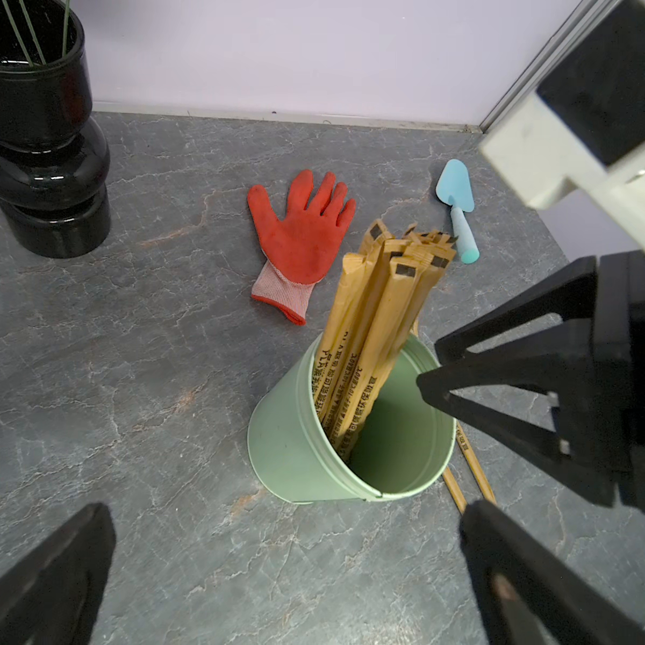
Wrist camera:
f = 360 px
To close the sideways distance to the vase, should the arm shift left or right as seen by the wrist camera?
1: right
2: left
2
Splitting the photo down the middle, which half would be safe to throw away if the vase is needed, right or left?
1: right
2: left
1
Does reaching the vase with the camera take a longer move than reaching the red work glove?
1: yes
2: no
2
